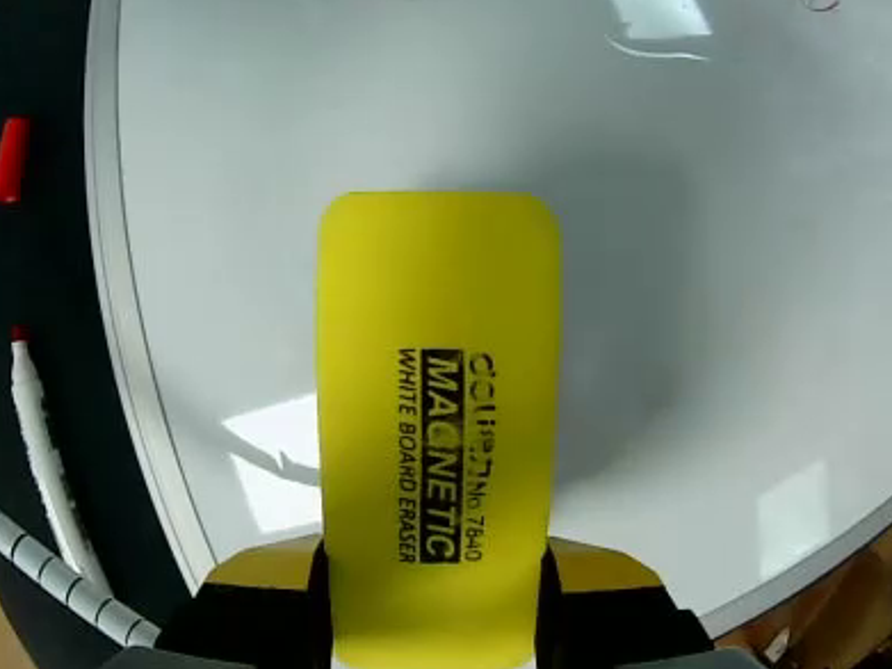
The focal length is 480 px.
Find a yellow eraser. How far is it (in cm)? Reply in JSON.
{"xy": [439, 279], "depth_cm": 8.5}
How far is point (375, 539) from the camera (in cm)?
8.5
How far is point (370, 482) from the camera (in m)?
0.085
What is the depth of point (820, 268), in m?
0.146
